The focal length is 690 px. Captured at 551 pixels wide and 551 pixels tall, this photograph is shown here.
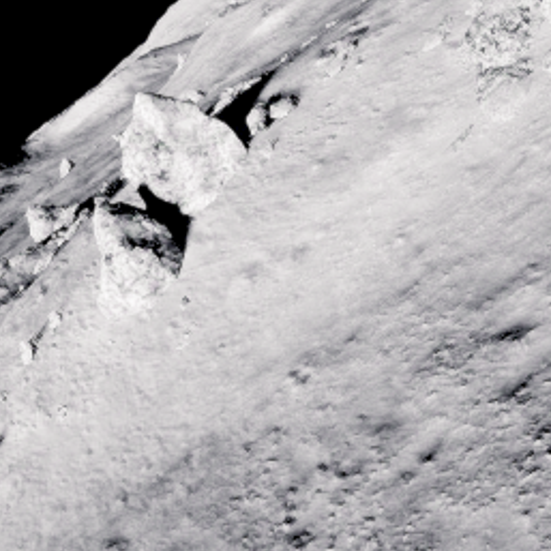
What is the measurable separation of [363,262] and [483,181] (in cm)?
293

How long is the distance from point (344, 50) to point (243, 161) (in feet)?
13.7

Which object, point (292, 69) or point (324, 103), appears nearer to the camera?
point (324, 103)

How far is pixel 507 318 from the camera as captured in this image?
30.5 ft

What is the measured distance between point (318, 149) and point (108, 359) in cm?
810

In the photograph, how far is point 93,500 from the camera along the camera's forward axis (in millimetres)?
15503

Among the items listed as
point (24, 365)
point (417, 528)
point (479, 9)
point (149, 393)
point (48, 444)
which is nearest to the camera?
point (417, 528)

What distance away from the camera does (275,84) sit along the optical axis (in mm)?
23495

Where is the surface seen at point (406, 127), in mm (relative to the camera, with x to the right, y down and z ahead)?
(3075, -3309, 16010)

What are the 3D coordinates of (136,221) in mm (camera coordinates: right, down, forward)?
(-3733, -1357, 20087)

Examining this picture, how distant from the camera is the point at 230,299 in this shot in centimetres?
1731

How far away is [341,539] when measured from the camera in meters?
8.68

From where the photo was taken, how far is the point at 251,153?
20.8 metres

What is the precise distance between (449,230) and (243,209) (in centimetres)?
789

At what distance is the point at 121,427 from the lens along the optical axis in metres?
17.1

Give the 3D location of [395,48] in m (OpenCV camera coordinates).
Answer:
(3.25, -5.82, 18.58)

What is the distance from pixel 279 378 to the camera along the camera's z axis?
13.6 meters

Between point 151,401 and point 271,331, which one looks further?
point 151,401

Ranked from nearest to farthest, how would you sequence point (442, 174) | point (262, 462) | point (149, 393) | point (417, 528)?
point (417, 528)
point (262, 462)
point (442, 174)
point (149, 393)

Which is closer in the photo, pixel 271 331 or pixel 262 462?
pixel 262 462

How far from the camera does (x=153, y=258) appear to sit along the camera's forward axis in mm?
19468

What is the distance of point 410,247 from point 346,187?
3733 mm

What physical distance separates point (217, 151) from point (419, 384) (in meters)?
13.0
